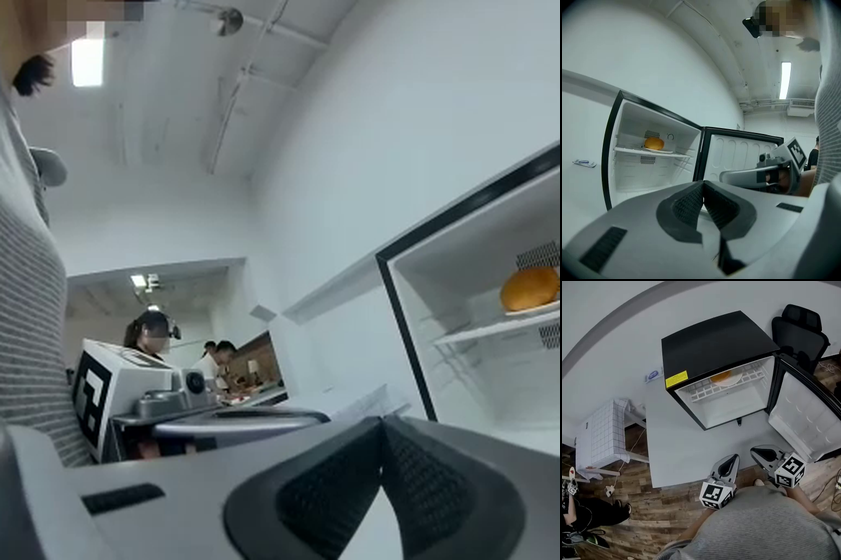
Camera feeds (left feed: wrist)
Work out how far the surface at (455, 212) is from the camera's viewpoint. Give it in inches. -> 10.1 in
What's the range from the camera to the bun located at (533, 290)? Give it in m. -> 0.216 m
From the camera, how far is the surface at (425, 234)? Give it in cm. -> 30.0 cm
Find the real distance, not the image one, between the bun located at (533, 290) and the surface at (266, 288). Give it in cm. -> 235.9 cm
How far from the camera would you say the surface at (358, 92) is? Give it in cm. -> 120.4 cm
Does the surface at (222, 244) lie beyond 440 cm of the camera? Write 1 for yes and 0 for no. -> 0
